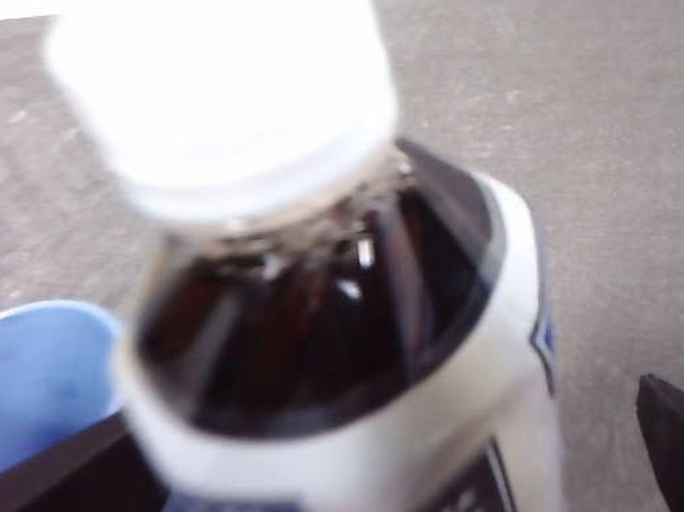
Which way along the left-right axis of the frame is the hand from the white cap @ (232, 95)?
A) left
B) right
B) right
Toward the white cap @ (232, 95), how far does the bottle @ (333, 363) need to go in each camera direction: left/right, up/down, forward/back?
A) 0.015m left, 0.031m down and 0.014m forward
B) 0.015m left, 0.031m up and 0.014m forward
B) 0.015m left, 0.031m up and 0.014m forward
